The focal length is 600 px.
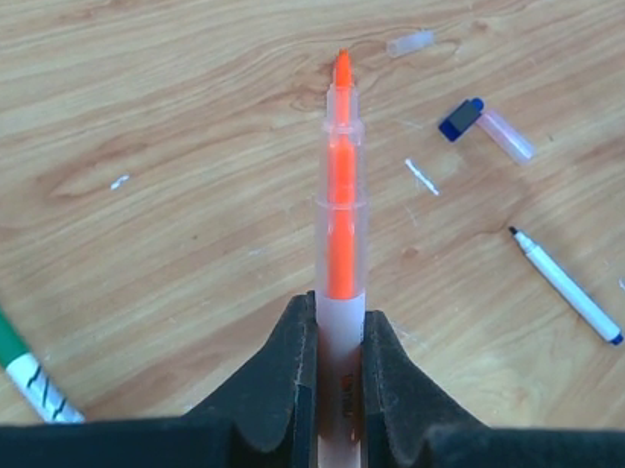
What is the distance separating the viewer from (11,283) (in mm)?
236

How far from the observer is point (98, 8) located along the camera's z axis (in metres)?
0.298

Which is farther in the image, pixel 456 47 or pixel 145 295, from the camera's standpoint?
pixel 456 47

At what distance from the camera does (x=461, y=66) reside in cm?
36.9

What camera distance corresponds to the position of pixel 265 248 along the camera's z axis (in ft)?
0.910

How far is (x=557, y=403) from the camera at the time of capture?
0.296 metres

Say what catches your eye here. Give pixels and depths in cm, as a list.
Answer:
- orange pen (339, 178): 10.2 cm

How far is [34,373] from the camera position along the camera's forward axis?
0.218 m

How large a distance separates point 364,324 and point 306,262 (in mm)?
156

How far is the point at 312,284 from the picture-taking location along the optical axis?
27.8cm

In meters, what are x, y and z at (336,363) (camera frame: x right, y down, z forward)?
(0.005, 0.026, 0.117)

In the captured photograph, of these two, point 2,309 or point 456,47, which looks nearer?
point 2,309

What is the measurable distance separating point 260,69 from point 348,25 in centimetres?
6.9

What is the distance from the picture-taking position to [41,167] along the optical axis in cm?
25.8

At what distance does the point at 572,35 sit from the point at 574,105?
2.60 inches

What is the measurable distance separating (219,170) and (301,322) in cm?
17.0

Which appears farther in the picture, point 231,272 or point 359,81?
point 359,81

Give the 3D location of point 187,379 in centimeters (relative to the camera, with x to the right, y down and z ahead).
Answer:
(-5.0, 5.9, 24.3)
